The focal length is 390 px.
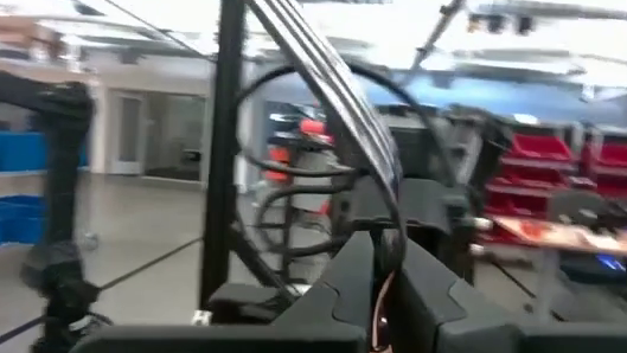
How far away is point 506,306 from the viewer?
285.1 cm

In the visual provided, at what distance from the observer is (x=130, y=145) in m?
4.957

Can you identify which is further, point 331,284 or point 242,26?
point 242,26

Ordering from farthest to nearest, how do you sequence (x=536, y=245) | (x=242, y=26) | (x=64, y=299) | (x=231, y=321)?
(x=536, y=245), (x=64, y=299), (x=242, y=26), (x=231, y=321)

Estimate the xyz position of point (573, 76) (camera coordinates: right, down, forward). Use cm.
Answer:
(289.4, -111.6, 409.1)

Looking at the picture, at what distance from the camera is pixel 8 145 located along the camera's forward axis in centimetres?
253.6

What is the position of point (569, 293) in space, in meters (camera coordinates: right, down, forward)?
(1.903, 0.868, 2.708)

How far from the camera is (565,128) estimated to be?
3.774 meters

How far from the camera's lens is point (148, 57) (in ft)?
15.979

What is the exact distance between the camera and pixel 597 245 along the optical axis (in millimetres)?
2000

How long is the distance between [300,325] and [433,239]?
145mm

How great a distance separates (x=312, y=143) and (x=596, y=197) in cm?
187.4

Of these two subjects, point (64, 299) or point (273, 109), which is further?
point (273, 109)

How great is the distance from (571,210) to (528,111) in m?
2.323

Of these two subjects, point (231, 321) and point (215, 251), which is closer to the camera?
point (231, 321)

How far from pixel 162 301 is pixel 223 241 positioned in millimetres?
2406

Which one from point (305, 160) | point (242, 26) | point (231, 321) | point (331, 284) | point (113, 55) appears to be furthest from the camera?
point (113, 55)

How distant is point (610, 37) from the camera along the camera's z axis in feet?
11.527

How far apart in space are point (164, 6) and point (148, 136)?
1.682 m

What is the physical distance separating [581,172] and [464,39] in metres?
1.767

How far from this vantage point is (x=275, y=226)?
8.360 feet

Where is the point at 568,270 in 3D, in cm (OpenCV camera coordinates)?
(185.7, 68.7, 265.9)

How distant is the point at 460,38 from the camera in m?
3.839
